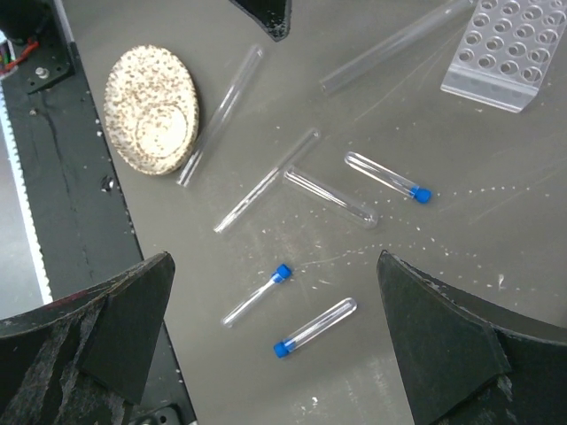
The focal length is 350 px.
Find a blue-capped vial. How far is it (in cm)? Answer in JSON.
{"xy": [282, 274], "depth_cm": 33.1}
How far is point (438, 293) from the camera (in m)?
0.099
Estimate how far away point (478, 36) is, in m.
0.313
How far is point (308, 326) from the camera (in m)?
0.327
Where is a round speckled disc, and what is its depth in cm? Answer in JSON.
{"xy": [151, 97], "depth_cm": 40.3}
